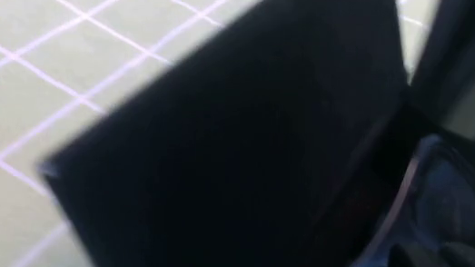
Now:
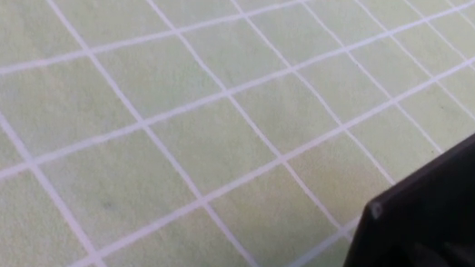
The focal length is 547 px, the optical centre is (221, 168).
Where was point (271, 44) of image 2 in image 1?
[120, 34]
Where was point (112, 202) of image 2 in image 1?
out of view
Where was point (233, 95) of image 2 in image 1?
[89, 98]
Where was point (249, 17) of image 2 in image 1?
[91, 16]
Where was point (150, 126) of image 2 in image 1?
[2, 159]
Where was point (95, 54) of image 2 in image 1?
out of view
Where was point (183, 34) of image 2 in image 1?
[21, 55]
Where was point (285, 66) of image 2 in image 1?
[139, 52]
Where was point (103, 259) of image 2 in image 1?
out of view
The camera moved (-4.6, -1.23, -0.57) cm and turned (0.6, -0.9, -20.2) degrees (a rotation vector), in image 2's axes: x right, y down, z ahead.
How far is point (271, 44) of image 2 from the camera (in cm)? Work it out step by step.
In image 1: (120, 34)
Lens distortion: small
Corrected for the turn = (120, 34) rotated by (-0.6, 0.9, 20.2) degrees = (180, 15)
Shift in x = 180 - 271 = -91 px
Pixels from centre = 180 - 221 = -41 px
Depth = (focal length × move right - pixels from centre × move ahead) / shift = (547 × (-4.6) - (-41) × (-0.57)) / (-91) = (-2516.2 - 23.37) / (-91) = -2539.57 / (-91) = 27.9 cm
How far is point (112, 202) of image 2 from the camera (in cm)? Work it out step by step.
In image 1: out of view, so can't triangulate
Estimated depth ≈ 19.1 cm
